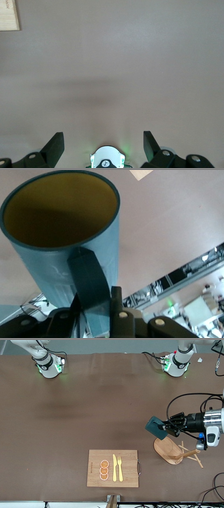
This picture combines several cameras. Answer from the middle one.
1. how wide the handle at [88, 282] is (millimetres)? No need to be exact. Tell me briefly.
The handle at [88, 282]: about 18 mm.
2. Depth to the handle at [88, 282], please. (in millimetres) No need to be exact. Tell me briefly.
Maybe 121 mm.
